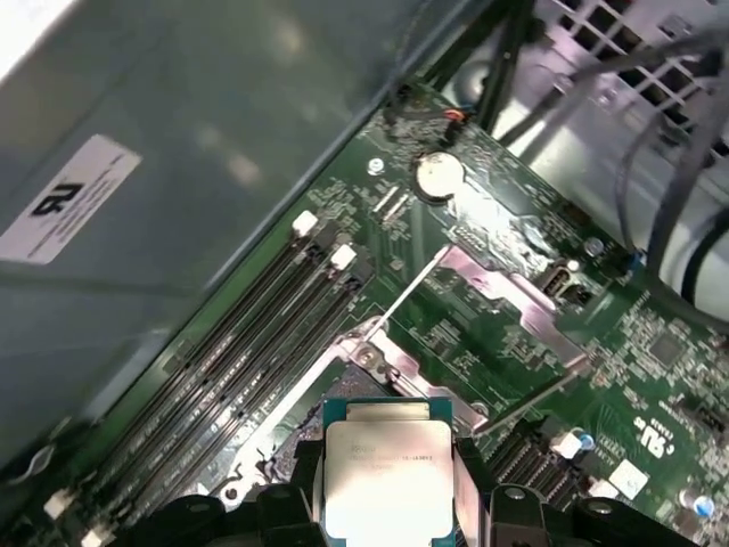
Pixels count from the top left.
> Let me check the distance from the cpu cover located at (x=513, y=294) to the spot at pixel (x=285, y=94).
[1] 7 cm
[2] 2 cm
[3] 12 cm
[4] 3 cm
3
> Please tell me the depth of the cpu cover located at (x=513, y=294) as seen from the camera.
[1] 19 cm
[2] 39 cm
1
> Could you check if the spot at pixel (x=18, y=528) is closer to the camera than 7.8 cm?
[1] No
[2] Yes
1
> What's the 3D distance the spot at pixel (x=18, y=528) to the spot at pixel (x=398, y=154)?
[1] 23 cm
[2] 14 cm
1
